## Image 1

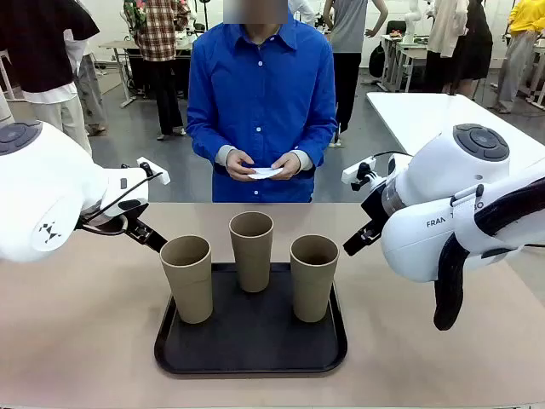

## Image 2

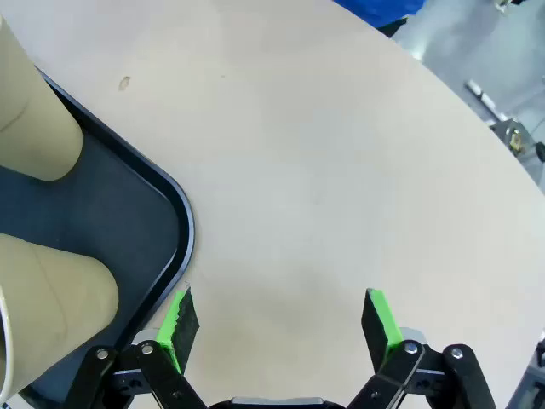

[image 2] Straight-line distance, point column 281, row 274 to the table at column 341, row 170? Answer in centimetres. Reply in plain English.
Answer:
Between point column 281, row 274 and the table at column 341, row 170, the distance is 10.5 cm.
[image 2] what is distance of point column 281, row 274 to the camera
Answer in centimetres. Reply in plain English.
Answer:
The estimated depth of point column 281, row 274 from the camera is 25.0 cm.
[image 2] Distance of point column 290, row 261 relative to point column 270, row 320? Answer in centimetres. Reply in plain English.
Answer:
The estimated distance from point column 290, row 261 to point column 270, row 320 is 5.1 cm.
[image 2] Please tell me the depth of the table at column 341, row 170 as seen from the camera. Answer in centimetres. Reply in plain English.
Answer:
The camera depth at the table at column 341, row 170 is 26.9 cm.
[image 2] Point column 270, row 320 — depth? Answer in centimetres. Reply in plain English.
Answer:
The depth of point column 270, row 320 is 24.3 cm.
